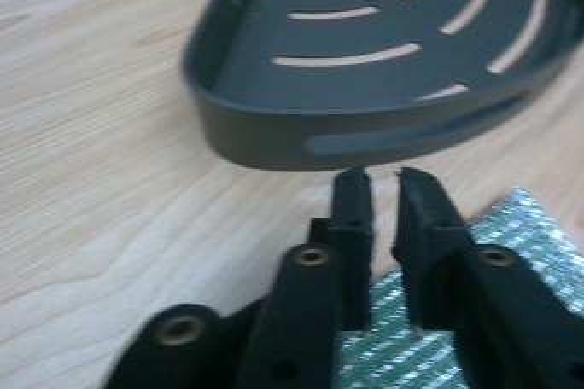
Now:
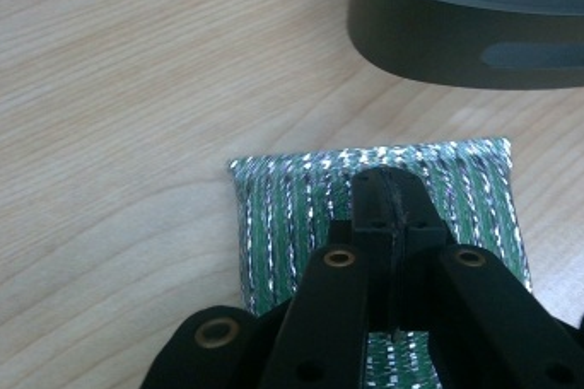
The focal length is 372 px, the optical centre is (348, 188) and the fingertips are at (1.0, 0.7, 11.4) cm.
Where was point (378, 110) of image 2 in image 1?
[229, 198]
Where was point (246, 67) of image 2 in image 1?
[109, 173]
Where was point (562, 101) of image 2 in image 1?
[388, 173]
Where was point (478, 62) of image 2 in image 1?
[306, 151]
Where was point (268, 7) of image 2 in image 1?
[133, 119]
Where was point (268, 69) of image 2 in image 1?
[130, 172]
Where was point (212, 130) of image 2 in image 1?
[72, 233]
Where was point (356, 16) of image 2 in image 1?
[207, 122]
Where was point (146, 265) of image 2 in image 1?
out of view
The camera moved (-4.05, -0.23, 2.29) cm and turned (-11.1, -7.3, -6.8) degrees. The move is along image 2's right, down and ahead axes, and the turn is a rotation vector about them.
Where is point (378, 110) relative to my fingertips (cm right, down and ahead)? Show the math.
Same point in image 1: (229, 198)
Lens distortion: small
Corrected for the turn = (229, 198) rotated by (11.1, 7.3, 6.8) degrees = (282, 115)
Disparity in x = 282 - 378 = -96 px
Pixels from centre = 282 - 348 = -66 px
Depth = (focal length × move right - pixels from centre × move ahead) / disparity = (372 × (-4.05) - (-66) × 2.29) / (-96) = (-1506.6 - (-151.14)) / (-96) = -1355.46 / (-96) = 14.1 cm
Right of the camera = (x - centre x) × depth / focal length = (378 - 348) × 14.1 / 372 = 1.1 cm
Down from the camera = (y - centre y) × depth / focal length = (110 - 188) × 14.1 / 372 = -3.0 cm
Offset = (right, down, depth) - fingertips = (1.1, -3.0, 14.1) - (1.0, 0.7, 11.4) = (0.1, -3.7, 2.7) cm
Would the fingertips close on that exact spot? no
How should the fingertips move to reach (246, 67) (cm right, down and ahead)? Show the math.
Same point in image 1: (109, 173)
Lens distortion: small
Corrected for the turn = (109, 173) rotated by (11.1, 7.3, 6.8) degrees = (172, 78)
Disparity in x = 172 - 246 = -74 px
Pixels from centre = 172 - 348 = -176 px
Depth = (focal length × move right - pixels from centre × move ahead) / disparity = (372 × (-4.05) - (-176) × 2.29) / (-74) = (-1506.6 - (-403.04)) / (-74) = -1103.56 / (-74) = 14.9 cm
Right of the camera = (x - centre x) × depth / focal length = (246 - 348) × 14.9 / 372 = -4.1 cm
Down from the camera = (y - centre y) × depth / focal length = (67 - 188) × 14.9 / 372 = -4.8 cm
Offset = (right, down, depth) - fingertips = (-4.1, -4.8, 14.9) - (1.0, 0.7, 11.4) = (-5.1, -5.5, 3.5) cm
Would the fingertips close on that exact spot? no
